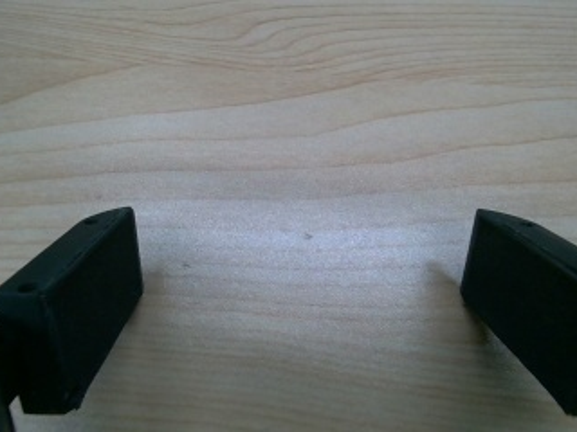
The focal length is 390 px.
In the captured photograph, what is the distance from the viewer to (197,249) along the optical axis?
0.104 m

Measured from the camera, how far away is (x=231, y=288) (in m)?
0.100

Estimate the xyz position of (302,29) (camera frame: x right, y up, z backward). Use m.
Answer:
(0.005, 0.069, -0.145)

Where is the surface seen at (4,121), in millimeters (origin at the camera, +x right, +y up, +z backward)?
(-90, 30, -119)

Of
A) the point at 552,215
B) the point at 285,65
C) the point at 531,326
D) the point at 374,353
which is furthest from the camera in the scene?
the point at 285,65

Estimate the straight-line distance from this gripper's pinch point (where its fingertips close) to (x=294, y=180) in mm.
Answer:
17

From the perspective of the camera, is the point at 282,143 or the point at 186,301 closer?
the point at 186,301

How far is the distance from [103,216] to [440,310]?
8.3 centimetres

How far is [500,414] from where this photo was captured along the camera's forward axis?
0.091 m

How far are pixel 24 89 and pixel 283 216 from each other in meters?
0.098

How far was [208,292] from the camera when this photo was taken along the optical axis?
99mm

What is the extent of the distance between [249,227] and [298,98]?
0.162ft

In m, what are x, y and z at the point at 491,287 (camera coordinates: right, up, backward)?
(0.042, -0.015, -0.082)

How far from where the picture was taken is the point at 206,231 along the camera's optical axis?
0.106m

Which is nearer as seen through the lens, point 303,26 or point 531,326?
point 531,326

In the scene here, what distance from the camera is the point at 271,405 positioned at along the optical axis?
0.289 feet

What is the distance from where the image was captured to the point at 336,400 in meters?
0.090

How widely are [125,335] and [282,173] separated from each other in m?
0.061

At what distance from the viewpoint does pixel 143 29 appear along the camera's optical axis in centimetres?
14.1

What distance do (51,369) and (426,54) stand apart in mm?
145

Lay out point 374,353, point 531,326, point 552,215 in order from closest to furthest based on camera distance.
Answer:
point 531,326 → point 374,353 → point 552,215

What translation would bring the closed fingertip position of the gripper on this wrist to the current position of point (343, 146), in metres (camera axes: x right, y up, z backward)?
(0.013, 0.028, -0.009)

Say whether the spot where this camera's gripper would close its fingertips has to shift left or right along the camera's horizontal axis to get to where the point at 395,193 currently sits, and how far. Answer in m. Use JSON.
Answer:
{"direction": "right", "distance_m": 0.028}

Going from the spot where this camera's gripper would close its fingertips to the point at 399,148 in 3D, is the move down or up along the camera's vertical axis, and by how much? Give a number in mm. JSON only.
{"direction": "up", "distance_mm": 27}

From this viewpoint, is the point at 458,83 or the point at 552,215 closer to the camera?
the point at 552,215

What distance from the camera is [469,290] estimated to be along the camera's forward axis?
9.7 cm

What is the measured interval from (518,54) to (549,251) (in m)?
0.106
